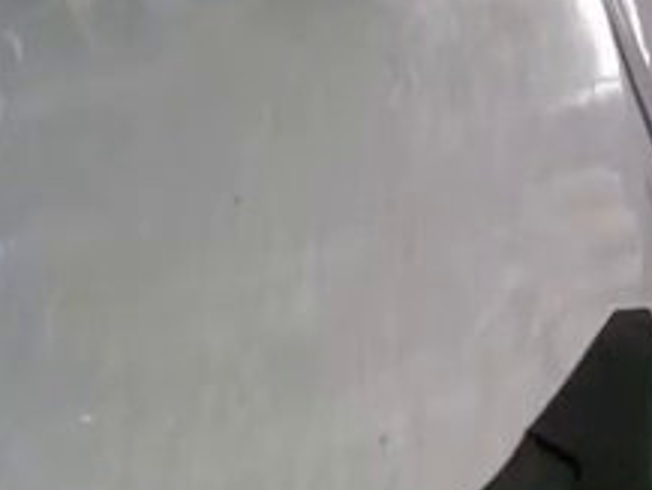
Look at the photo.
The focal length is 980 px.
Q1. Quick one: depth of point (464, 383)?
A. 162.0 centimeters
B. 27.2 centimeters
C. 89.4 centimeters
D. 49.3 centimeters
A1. B

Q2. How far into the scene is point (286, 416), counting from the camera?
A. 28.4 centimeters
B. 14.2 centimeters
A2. A

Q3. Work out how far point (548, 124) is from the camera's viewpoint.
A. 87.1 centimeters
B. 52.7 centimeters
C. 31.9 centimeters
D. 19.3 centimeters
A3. C

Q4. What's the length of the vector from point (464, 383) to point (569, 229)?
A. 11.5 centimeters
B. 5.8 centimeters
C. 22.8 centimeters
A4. B

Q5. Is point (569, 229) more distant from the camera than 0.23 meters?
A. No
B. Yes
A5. B

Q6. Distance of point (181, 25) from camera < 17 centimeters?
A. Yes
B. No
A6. B

